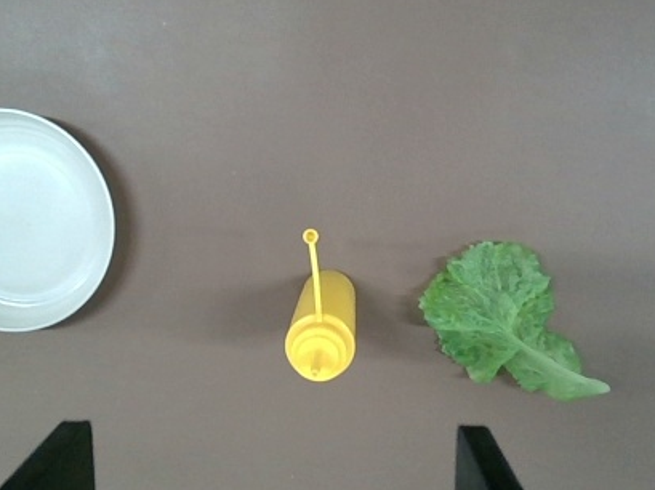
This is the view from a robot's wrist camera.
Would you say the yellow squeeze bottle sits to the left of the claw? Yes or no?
No
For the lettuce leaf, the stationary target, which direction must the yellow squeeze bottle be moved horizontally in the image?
right
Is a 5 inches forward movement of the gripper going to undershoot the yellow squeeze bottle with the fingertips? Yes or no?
Yes
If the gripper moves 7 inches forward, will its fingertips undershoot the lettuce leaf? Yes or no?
Yes
